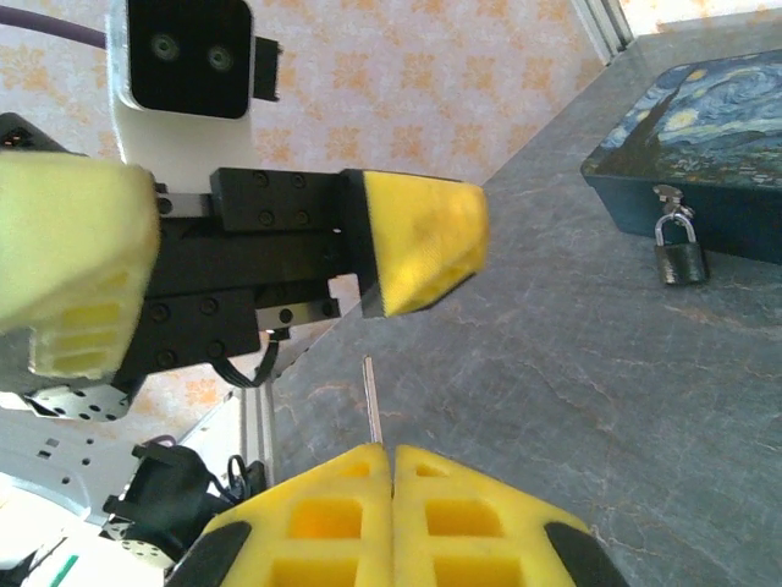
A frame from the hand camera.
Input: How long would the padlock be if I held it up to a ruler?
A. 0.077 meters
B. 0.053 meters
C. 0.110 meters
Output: B.
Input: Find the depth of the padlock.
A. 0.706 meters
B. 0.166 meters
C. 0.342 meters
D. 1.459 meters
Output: C.
